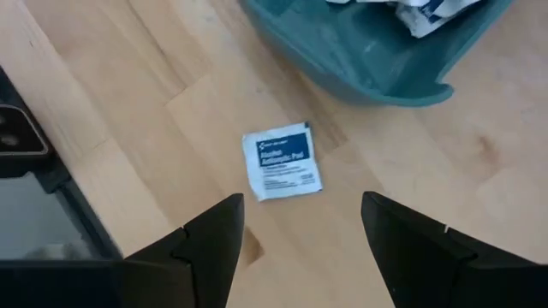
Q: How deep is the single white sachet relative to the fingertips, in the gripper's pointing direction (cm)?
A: 7.8
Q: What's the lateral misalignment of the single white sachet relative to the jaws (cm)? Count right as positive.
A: -0.7
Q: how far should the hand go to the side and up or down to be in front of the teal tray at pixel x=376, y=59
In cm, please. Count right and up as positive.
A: (5.7, 5.1)
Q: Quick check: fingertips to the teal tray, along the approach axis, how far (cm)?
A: 10.1
